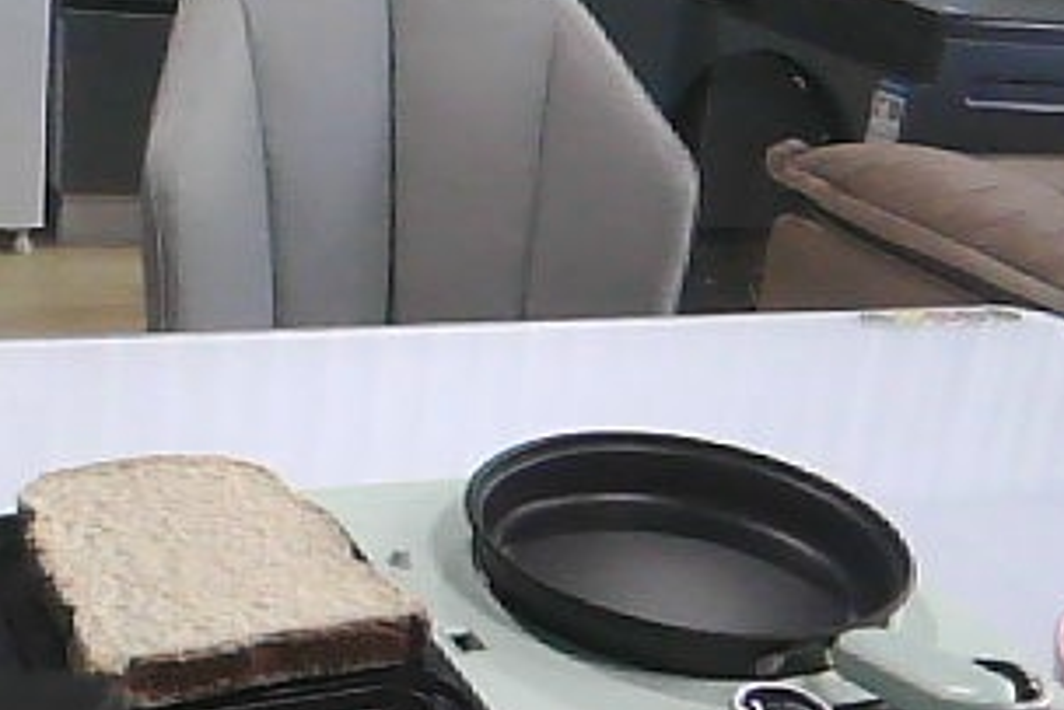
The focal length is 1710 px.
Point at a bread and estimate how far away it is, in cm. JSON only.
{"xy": [204, 582], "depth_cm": 54.3}
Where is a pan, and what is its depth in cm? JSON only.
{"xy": [663, 550], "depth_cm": 66.0}
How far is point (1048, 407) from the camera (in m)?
1.05
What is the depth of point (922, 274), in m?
1.90
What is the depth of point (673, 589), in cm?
62.6
